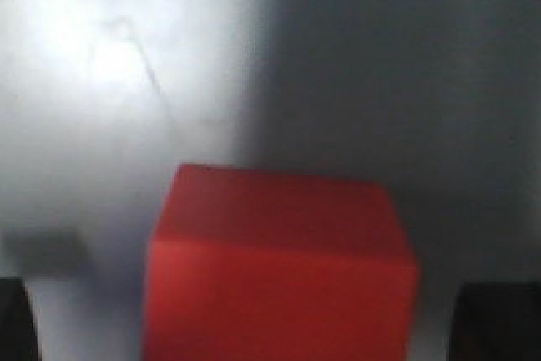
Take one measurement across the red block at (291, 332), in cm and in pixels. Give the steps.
Physical span ≈ 3.4 cm
Opposite edges: (145, 317), (404, 345)
Span in the image = sqrt((404 - 145)^2 + (345 - 317)^2) = 261 px
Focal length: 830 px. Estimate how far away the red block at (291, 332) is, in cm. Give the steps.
Distance from the camera = focal length * physical span / span in the image = 830 * 3.4 / 261 = 10.8 cm
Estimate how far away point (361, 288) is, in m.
0.11
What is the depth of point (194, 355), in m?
0.11
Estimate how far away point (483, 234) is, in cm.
14.2
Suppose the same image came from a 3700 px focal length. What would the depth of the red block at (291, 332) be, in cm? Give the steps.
Distance from the camera = focal length * physical span / span in the image = 3700 * 3.4 / 261 = 48.2 cm
